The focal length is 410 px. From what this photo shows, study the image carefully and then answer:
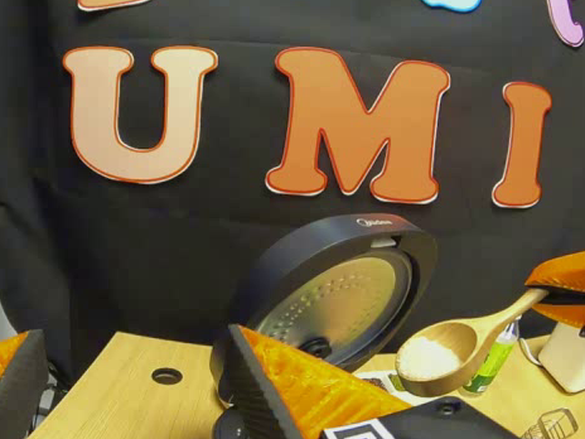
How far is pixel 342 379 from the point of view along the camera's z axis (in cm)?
12.3

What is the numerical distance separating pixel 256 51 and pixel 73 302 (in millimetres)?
846

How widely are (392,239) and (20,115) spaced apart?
85.5 cm

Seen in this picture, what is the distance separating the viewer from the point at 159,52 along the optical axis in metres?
0.690

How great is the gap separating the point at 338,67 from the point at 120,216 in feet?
1.857

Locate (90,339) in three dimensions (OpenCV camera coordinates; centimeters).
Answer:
(-52.6, 40.2, 98.0)

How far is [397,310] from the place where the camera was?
44.1cm

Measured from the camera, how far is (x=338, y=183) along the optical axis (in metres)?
0.766

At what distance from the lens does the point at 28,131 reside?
0.766 m

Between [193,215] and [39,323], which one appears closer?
[193,215]

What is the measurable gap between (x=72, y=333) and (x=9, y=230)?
1.292 ft

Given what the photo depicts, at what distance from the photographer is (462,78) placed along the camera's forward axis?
72.4 centimetres

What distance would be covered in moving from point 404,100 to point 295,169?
259mm

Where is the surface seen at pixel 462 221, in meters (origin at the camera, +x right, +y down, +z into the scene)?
(0.360, 0.017, 0.793)

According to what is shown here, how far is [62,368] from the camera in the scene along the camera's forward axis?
3.290 feet

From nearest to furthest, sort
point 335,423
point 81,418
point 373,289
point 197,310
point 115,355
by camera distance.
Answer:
point 335,423 < point 373,289 < point 81,418 < point 115,355 < point 197,310

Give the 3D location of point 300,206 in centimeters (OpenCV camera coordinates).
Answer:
(1.6, -2.8, 77.8)

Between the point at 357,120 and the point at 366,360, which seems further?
the point at 357,120

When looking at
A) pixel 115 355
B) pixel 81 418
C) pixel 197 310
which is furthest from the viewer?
pixel 197 310

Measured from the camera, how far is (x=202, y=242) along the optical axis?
809mm

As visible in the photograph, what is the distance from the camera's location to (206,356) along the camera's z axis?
2.632 ft

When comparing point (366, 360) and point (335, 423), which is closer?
point (335, 423)

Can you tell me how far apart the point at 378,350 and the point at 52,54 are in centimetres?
88.6
